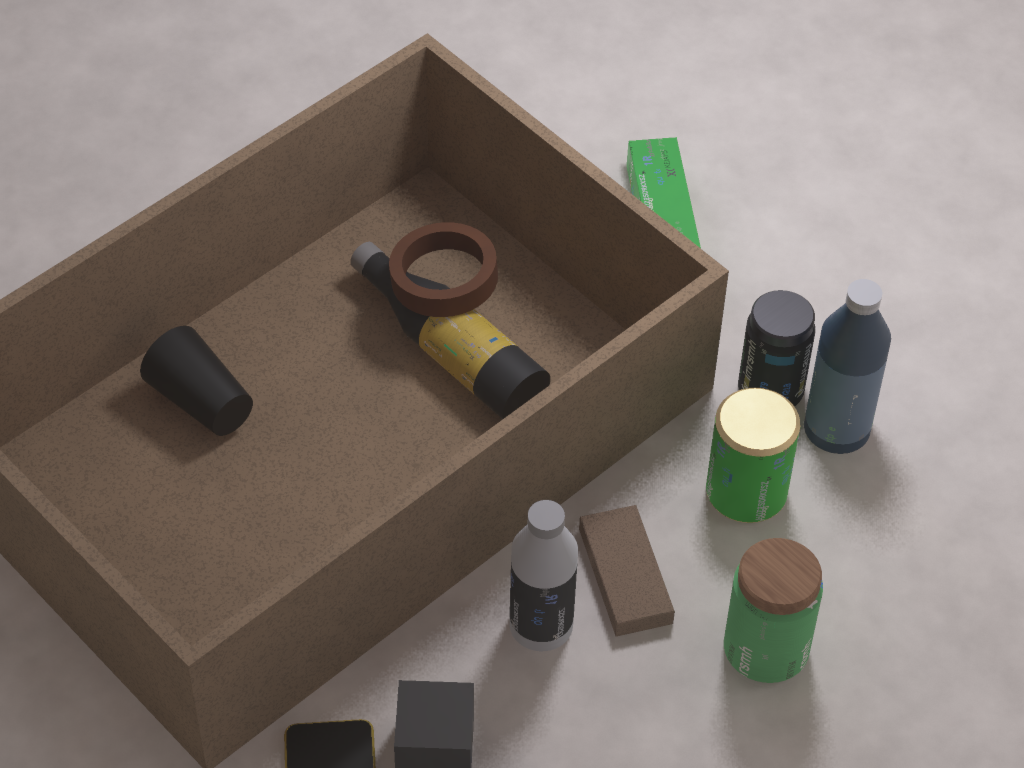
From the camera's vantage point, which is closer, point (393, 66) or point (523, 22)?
point (393, 66)

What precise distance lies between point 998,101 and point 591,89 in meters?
0.42

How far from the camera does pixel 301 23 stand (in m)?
2.53

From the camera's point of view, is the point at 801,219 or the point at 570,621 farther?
the point at 801,219

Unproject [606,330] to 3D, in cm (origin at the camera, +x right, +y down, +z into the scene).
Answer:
(9.0, -5.1, 227.7)

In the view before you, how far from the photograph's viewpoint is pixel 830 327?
2096mm

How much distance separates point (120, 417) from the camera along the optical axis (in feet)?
7.24

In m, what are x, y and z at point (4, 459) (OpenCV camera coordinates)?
(-0.417, 0.062, 1.969)

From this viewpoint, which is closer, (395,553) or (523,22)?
(395,553)

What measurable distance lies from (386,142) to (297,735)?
622mm

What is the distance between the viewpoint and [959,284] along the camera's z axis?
2.32 metres

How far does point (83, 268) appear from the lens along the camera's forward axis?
2.11 m

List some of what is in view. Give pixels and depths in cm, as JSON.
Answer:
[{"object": "jar", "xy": [773, 610], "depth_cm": 195.6}]

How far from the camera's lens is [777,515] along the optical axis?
215.3 centimetres

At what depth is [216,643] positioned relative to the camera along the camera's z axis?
6.116 feet

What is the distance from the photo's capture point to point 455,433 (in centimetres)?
220.0

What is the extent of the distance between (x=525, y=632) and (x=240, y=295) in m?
0.47

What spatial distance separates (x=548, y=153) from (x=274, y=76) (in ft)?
1.33
